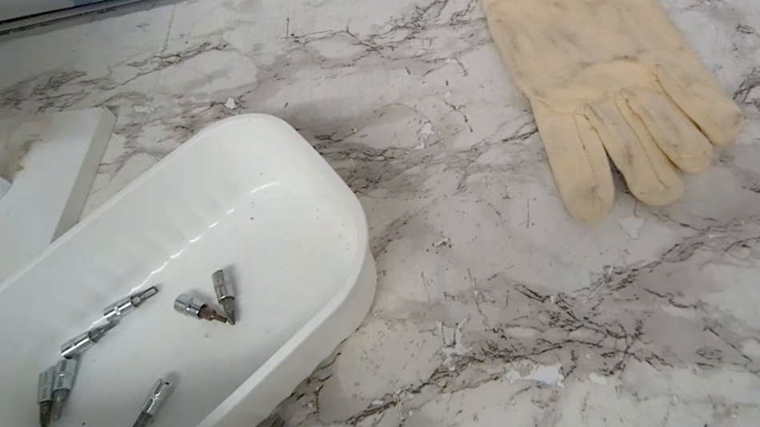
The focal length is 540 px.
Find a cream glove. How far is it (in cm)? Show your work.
Location: (605, 66)
Edges: (532, 106), (685, 40)
Span in the image = sqrt((685 - 532)^2 + (106 - 40)^2) = 167 px
Physical span ≈ 12.8 cm
Distance = focal length * physical span / span in the image = 540 * 12.8 / 167 = 41.4 cm
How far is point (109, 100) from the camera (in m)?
0.489
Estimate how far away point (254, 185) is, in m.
0.406
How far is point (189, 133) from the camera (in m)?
0.454
